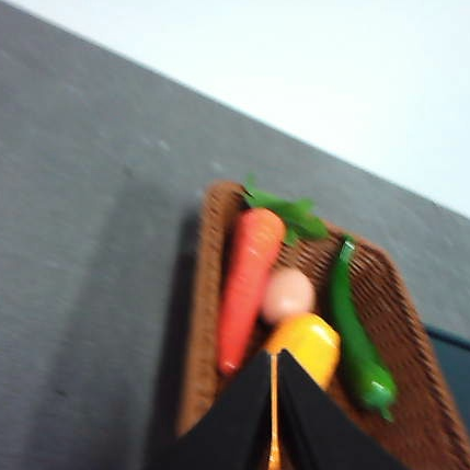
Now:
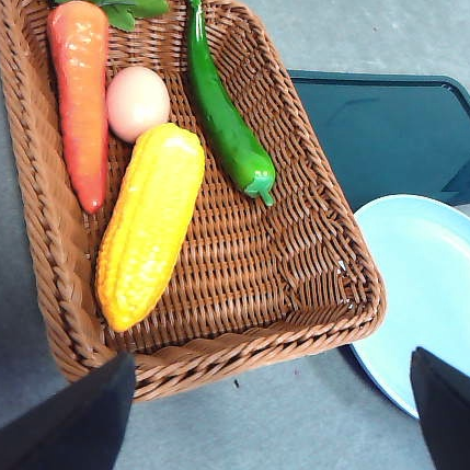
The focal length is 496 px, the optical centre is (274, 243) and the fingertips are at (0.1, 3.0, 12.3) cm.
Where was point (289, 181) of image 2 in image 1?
[410, 404]
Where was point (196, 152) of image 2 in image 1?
[333, 345]
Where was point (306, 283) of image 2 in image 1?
out of view
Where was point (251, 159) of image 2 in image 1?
[374, 371]
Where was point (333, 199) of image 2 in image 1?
[457, 433]
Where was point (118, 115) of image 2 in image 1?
[267, 300]
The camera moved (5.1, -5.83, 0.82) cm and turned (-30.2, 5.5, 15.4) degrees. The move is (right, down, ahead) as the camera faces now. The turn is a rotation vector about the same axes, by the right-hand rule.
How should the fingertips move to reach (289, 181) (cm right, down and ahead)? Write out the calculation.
In image 1: (410, 404)
Lens distortion: small
Without the rotation = (410, 404) rotated by (30.2, -5.5, -15.4) degrees = (360, 103)
Shift in y = 103 - 181 = -78 px
Pixels from centre = 103 - 243 = -140 px
Depth = (focal length · move down - pixels from centre · move ahead) / shift = (496 · (-5.83) - (-140) · 0.82) / (-78) = (-2891.68 - (-114.8)) / (-78) = -2776.88 / (-78) = 35.6 cm
Right of the camera = (x - centre x) · depth / focal length = (289 - 274) · 35.6 / 496 = 1.1 cm
Down from the camera = (y - centre y) · depth / focal length = (181 - 243) · 35.6 / 496 = -4.5 cm
From the fingertips = (right, down, depth) - fingertips = (1.1, -4.5, 35.6) - (0.1, 3.0, 12.3) = (1.0, -7.5, 23.3) cm
Would closing now pinch that exact spot? no
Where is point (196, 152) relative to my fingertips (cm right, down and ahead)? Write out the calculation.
In image 1: (333, 345)
Lens distortion: small
Without the rotation = (333, 345) rotated by (30.2, -5.5, -15.4) degrees = (275, 66)
Shift in y = 66 - 152 = -86 px
Pixels from centre = 66 - 243 = -177 px
Depth = (focal length · move down - pixels from centre · move ahead) / shift = (496 · (-5.83) - (-177) · 0.82) / (-86) = (-2891.68 - (-145.14)) / (-86) = -2746.54 / (-86) = 31.9 cm
Right of the camera = (x - centre x) · depth / focal length = (196 - 274) · 31.9 / 496 = -5.0 cm
Down from the camera = (y - centre y) · depth / focal length = (152 - 243) · 31.9 / 496 = -5.9 cm
From the fingertips = (right, down, depth) - fingertips = (-5.0, -5.9, 31.9) - (0.1, 3.0, 12.3) = (-5.1, -8.9, 19.6) cm
Would closing now pinch that exact spot? no
